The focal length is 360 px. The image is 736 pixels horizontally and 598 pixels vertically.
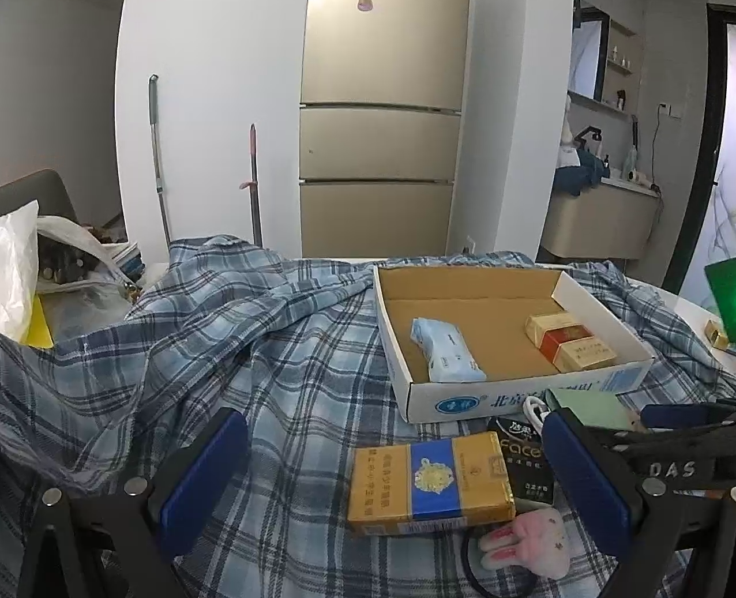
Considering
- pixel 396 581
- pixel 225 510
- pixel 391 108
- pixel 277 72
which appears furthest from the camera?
pixel 277 72

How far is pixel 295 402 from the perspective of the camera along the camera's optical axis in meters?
0.26

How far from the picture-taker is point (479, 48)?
1.28 metres

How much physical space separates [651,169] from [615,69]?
0.65m

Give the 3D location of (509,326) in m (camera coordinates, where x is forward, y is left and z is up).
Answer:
(0.354, -0.150, -0.028)

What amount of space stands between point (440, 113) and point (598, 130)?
41.42 inches

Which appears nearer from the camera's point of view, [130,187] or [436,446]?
[436,446]

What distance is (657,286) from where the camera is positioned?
5.284 feet

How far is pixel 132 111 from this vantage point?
1199 mm

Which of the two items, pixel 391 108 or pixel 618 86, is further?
pixel 618 86

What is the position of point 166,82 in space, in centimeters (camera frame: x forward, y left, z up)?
(117.7, 92.0, 96.5)

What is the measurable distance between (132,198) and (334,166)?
1.10 meters

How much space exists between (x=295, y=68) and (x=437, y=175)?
813 millimetres

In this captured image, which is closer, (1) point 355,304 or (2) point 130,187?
(1) point 355,304

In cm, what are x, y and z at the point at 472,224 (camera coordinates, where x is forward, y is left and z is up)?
(157.3, -47.9, 35.1)

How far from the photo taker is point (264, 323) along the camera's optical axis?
299mm

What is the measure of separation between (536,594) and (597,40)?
93.47 inches

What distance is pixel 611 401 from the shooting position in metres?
0.22

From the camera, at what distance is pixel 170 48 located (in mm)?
1098

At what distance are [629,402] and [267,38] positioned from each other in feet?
5.50

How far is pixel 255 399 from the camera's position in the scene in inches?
9.15

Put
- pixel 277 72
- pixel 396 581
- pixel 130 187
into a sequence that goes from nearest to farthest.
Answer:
pixel 396 581 → pixel 277 72 → pixel 130 187

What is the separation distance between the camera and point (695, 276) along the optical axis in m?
1.34
